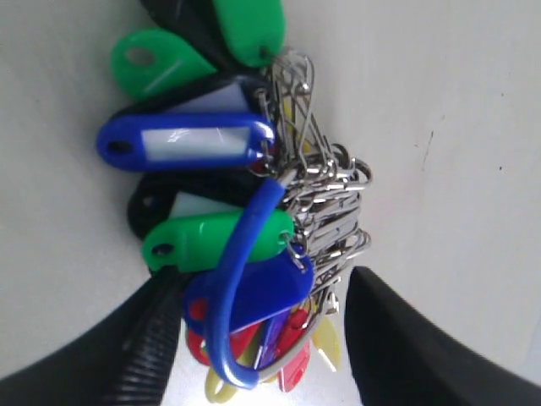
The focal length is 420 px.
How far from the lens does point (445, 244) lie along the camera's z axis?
27.5cm

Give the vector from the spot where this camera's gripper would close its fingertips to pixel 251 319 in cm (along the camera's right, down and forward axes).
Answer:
(-0.5, 1.1, 1.4)

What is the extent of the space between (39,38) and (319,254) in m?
0.119

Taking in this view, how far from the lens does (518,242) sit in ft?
1.193

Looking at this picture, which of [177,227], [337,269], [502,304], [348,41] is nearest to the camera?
[177,227]

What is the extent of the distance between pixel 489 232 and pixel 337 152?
0.221 metres

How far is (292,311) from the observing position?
6.55 inches

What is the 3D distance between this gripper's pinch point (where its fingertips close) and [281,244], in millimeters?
21

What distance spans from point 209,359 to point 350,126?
10.4 centimetres

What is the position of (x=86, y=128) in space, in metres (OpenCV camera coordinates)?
(-0.049, -0.015, 0.112)

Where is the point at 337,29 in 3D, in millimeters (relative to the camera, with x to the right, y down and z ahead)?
(24, -55, 149)

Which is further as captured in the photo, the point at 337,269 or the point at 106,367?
the point at 337,269

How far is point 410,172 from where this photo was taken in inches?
8.46

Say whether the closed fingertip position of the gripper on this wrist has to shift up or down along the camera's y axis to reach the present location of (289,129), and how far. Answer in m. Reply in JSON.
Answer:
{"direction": "up", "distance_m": 0.048}

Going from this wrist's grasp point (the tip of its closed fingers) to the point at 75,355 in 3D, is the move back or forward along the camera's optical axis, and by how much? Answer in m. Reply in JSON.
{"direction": "back", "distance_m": 0.048}

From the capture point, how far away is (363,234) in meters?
0.181

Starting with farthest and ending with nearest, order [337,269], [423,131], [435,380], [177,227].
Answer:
[423,131] → [337,269] → [177,227] → [435,380]

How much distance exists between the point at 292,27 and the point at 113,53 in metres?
0.063

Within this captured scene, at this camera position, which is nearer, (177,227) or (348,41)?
(177,227)

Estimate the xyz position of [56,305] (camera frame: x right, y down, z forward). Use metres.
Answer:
(-0.065, 0.037, 0.127)

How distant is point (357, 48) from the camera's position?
0.158 m

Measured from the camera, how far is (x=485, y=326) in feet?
1.323

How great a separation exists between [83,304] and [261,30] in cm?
9.9

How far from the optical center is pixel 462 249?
29.5 centimetres

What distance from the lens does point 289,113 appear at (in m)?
0.126

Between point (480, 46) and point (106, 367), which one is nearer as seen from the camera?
point (106, 367)
